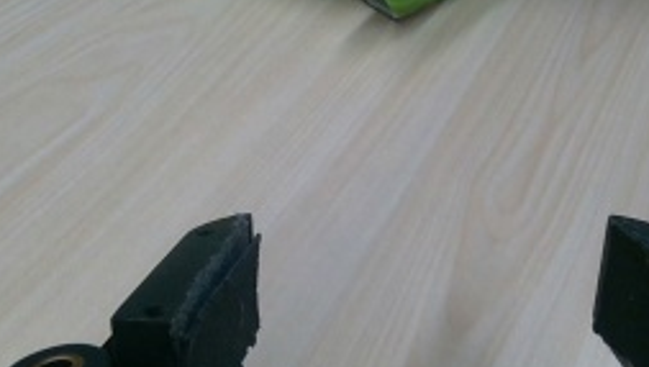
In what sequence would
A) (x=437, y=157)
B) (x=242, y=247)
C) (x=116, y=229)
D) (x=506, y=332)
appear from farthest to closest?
1. (x=437, y=157)
2. (x=116, y=229)
3. (x=506, y=332)
4. (x=242, y=247)

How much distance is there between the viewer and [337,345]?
162mm

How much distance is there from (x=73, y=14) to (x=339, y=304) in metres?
0.189

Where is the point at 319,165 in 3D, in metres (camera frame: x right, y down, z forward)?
(-0.001, -0.006, 0.208)

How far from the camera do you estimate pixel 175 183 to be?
0.664 ft

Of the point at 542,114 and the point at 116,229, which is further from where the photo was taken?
the point at 542,114

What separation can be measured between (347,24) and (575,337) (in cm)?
17.2

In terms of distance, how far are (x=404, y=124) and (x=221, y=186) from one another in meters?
0.075

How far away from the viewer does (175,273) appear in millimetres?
82

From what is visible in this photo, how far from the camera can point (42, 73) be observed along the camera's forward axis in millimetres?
240

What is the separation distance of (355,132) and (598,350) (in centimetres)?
11.7

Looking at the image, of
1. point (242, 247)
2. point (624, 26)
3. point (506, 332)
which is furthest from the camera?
point (624, 26)

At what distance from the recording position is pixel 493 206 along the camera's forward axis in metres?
0.195

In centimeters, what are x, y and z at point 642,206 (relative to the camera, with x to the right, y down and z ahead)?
(11.8, 0.8, 19.4)

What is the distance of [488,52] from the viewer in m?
0.252

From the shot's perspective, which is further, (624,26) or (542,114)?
(624,26)

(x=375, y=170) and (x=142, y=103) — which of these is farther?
(x=142, y=103)

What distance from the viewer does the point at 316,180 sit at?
20.3 cm

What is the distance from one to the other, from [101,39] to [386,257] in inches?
6.40

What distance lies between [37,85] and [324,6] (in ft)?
0.424

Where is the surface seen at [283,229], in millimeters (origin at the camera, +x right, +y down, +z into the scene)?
(-13, 16, 189)

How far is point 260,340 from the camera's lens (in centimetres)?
16.4

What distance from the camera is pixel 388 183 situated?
0.202m
